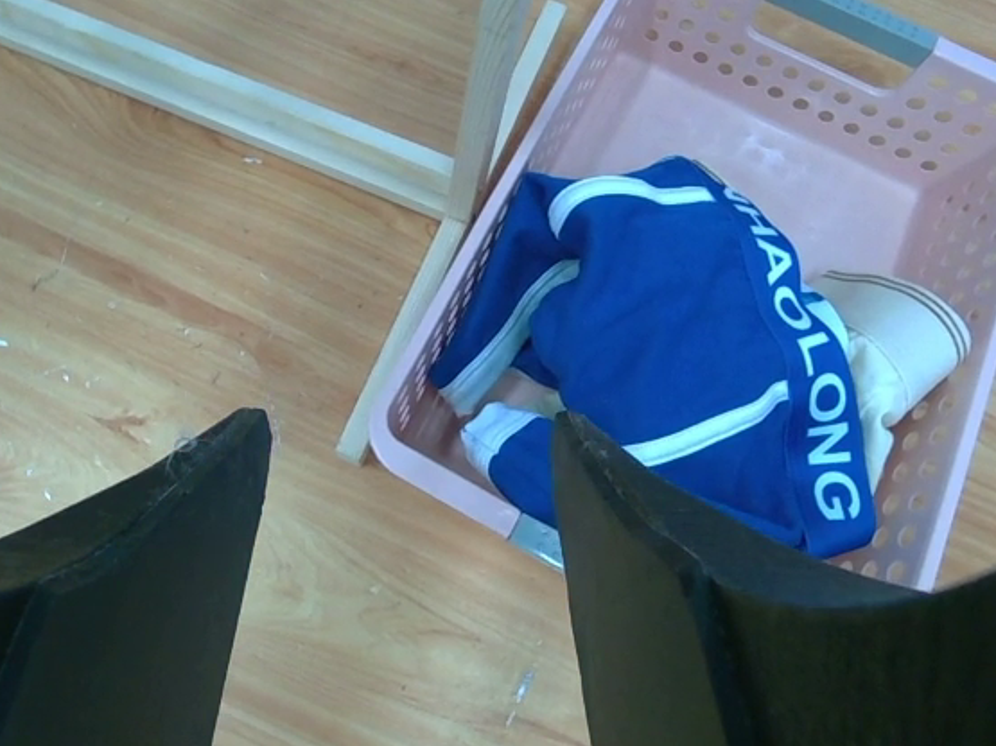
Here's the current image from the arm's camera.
The gap between the jaw tips and the pink basket near (x=835, y=103) is about 354 mm.
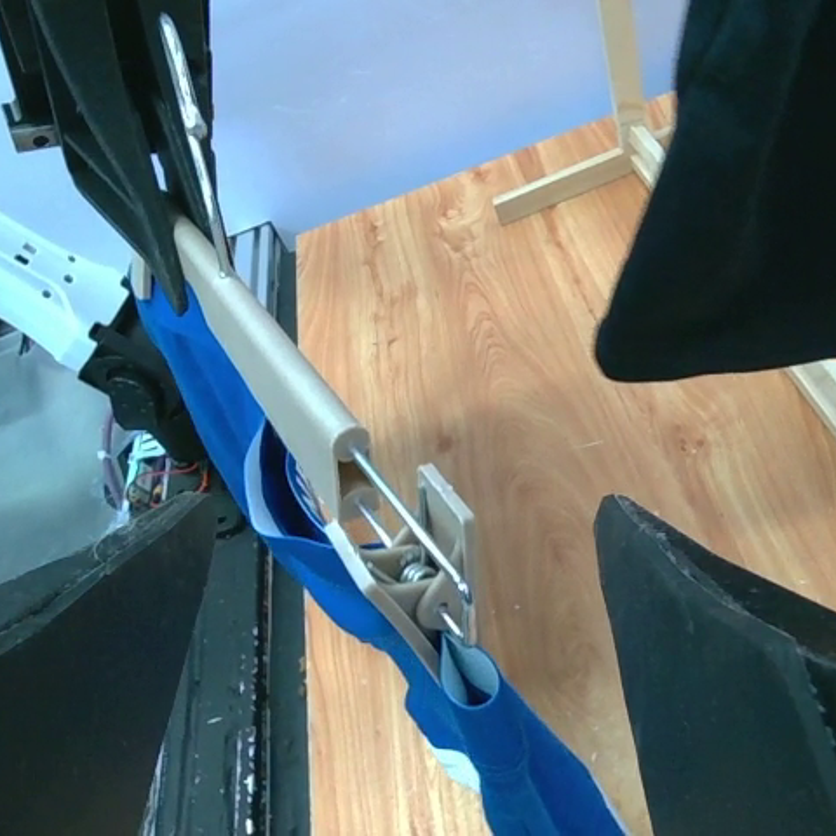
The gap between the jaw tips and the metal spring clip near (x=434, y=546) is about 10 mm.
